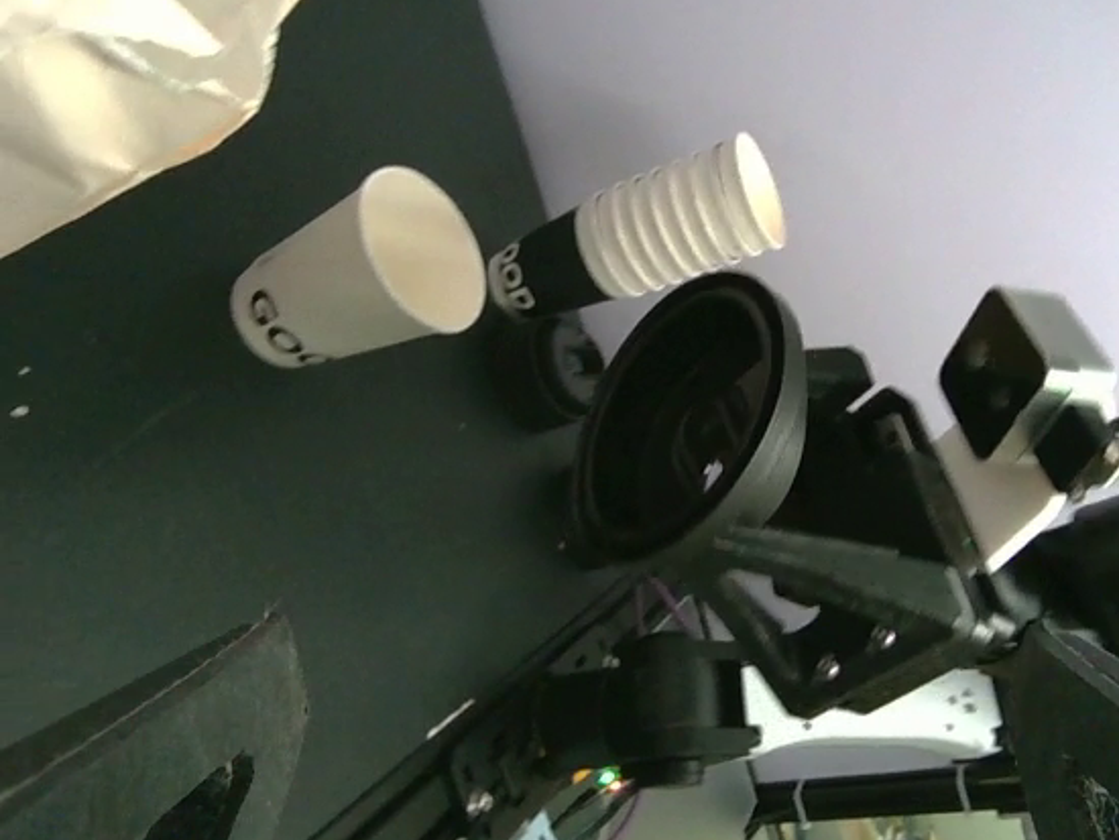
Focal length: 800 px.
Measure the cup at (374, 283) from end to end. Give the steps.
Actual span ≈ 12.9 cm
Endpoints: (270, 361), (462, 218)
Span in the image = √((462 - 270)² + (361 - 218)²) = 239 px
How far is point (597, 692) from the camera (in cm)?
50.2
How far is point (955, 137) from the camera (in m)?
0.684
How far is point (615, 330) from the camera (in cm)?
82.5
